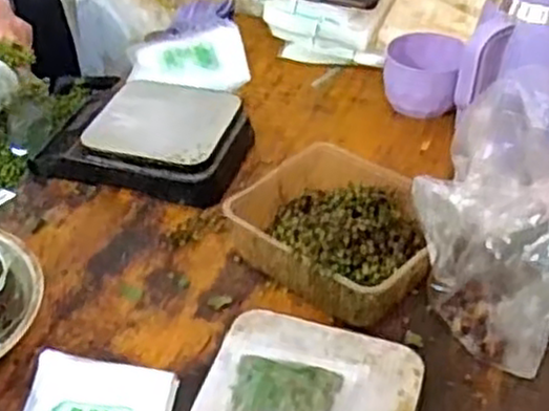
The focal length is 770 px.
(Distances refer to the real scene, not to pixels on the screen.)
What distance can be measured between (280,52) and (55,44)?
1.183 feet

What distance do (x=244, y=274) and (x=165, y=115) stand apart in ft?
0.731

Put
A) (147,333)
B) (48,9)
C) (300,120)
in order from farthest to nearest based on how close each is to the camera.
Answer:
(48,9) > (300,120) > (147,333)

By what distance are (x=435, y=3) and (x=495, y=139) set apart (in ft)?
1.585

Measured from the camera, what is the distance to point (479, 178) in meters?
0.628

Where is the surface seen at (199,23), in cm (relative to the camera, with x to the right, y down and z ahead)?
(-10.5, -25.3, 106.7)

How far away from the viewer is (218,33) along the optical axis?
104.9 centimetres

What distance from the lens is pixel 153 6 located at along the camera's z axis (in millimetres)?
1184

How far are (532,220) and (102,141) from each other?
428 mm

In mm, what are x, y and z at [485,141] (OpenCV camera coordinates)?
(157, -49, 613)

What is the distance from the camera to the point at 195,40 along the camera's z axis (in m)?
1.037

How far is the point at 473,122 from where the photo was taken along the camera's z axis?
60.9cm

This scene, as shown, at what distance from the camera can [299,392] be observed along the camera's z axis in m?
0.494

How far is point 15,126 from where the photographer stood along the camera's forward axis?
954 mm

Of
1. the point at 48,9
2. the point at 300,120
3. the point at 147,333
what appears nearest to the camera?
the point at 147,333

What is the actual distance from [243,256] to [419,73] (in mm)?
316

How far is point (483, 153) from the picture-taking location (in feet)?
2.031

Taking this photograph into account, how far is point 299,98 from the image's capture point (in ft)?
3.126

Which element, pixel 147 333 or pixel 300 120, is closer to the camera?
pixel 147 333

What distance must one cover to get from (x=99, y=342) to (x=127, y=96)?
0.323 m

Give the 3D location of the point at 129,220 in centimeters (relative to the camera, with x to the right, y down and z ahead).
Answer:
(-14.8, 1.5, 77.2)

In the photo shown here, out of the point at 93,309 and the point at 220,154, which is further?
the point at 220,154

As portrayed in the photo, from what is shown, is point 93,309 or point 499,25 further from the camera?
point 499,25
